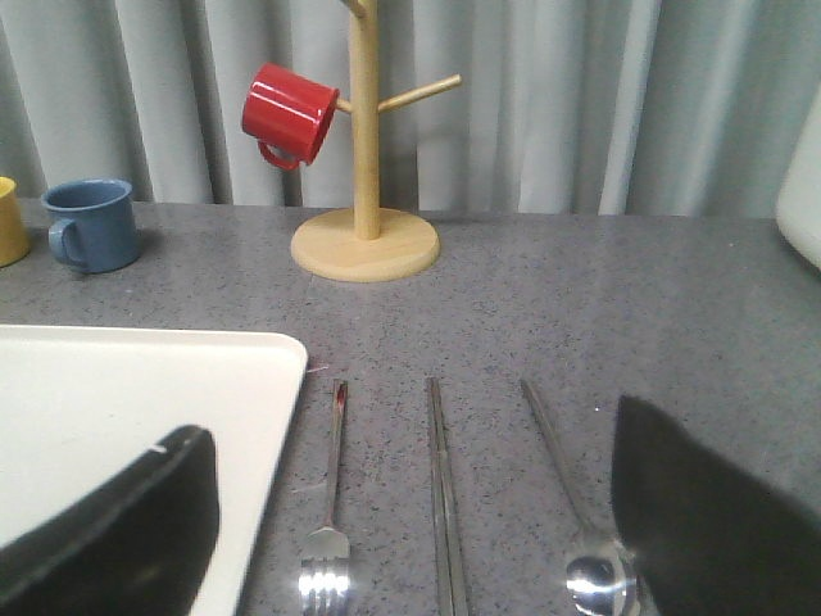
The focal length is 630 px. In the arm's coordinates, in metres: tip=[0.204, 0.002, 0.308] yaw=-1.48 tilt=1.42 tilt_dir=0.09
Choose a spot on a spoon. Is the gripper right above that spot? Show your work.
Spoon: at (603, 580)
Spot straight below the gripper: below the picture
Offset right in the picture ~ 0.086 m
Offset up in the picture ~ 0.123 m
Picture right, in the arm's axes = (cos(yaw), sin(yaw)) = (cos(-1.48), sin(-1.48)) = (0.091, -0.996)
Picture up, in the arm's axes = (-sin(yaw), cos(yaw)) = (0.996, 0.091)
Move = offset right * picture right + offset up * picture up = 0.086 * (0.091, -0.996) + 0.123 * (0.996, 0.091) = (0.130, -0.074) m
Target = tip + move = (0.204, 0.002) + (0.130, -0.074) = (0.334, -0.072) m
Distance to move = sqrt(0.130**2 + (-0.074)**2) = 0.150 m
Lined up (within 0.02 m)? 0.150 >= 0.02, so no
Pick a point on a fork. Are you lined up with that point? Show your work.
Fork: at (326, 552)
Spot straight below the gripper: below the picture
Offset right in the picture ~ -0.054 m
Offset up in the picture ~ 0.136 m
Picture right, in the arm's axes = (cos(yaw), sin(yaw)) = (cos(-1.48), sin(-1.48)) = (0.091, -0.996)
Picture up, in the arm's axes = (-sin(yaw), cos(yaw)) = (0.996, 0.091)
Move = offset right * picture right + offset up * picture up = -0.054 * (0.091, -0.996) + 0.136 * (0.996, 0.091) = (0.131, 0.066) m
Target = tip + move = (0.204, 0.002) + (0.131, 0.066) = (0.335, 0.068) m
Distance to move = sqrt(0.131**2 + 0.066**2) = 0.147 m
Lined up (within 0.02 m)? 0.147 >= 0.02, so no
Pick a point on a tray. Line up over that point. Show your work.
Tray: at (90, 394)
Spot straight below the gripper: below the picture
Offset right in the picture ~ -0.228 m
Offset up in the picture ~ 0.260 m
Picture right, in the arm's axes = (cos(yaw), sin(yaw)) = (cos(-1.48), sin(-1.48)) = (0.091, -0.996)
Picture up, in the arm's axes = (-sin(yaw), cos(yaw)) = (0.996, 0.091)
Move = offset right * picture right + offset up * picture up = -0.228 * (0.091, -0.996) + 0.260 * (0.996, 0.091) = (0.238, 0.251) m
Target = tip + move = (0.204, 0.002) + (0.238, 0.251) = (0.442, 0.253) m
Distance to move = sqrt(0.238**2 + 0.251**2) = 0.346 m
Lined up to begin with (within 0.02 m)? 0.346 >= 0.02, so no
